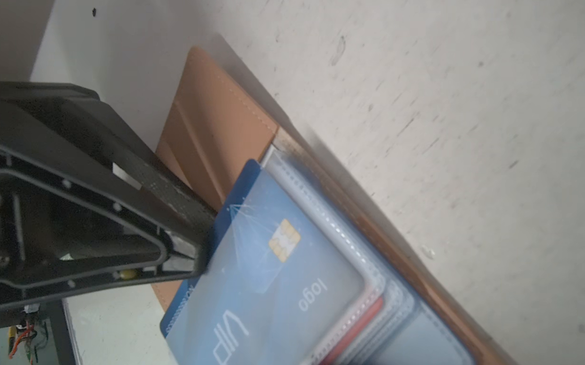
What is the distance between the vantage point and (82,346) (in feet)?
0.749

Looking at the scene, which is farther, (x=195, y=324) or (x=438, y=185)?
(x=195, y=324)

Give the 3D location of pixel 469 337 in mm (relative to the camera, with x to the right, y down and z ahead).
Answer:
(43, 36, 76)

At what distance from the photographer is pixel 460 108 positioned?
80 millimetres

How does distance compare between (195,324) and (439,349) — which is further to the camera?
(195,324)

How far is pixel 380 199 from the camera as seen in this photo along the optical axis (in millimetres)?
92

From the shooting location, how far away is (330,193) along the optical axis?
97 millimetres

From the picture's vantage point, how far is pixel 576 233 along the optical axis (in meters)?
0.066

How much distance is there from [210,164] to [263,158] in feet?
0.094

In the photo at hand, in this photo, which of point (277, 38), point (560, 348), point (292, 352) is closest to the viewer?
point (560, 348)

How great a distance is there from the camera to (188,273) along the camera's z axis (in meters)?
0.118

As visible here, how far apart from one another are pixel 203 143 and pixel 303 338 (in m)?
0.080

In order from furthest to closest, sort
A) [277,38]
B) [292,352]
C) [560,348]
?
[277,38] > [292,352] > [560,348]

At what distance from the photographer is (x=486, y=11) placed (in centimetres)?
7.8

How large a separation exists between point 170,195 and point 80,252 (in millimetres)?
41

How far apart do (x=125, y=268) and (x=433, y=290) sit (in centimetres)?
10.7

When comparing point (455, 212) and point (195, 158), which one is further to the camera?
point (195, 158)

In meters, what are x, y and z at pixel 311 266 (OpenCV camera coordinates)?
(0.006, 0.023, 0.092)

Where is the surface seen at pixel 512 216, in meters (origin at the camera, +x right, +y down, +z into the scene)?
(0.050, 0.007, 0.073)

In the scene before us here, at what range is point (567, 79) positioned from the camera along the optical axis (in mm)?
69

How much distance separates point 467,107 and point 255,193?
0.064m

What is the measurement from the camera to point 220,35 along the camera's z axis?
0.443 feet
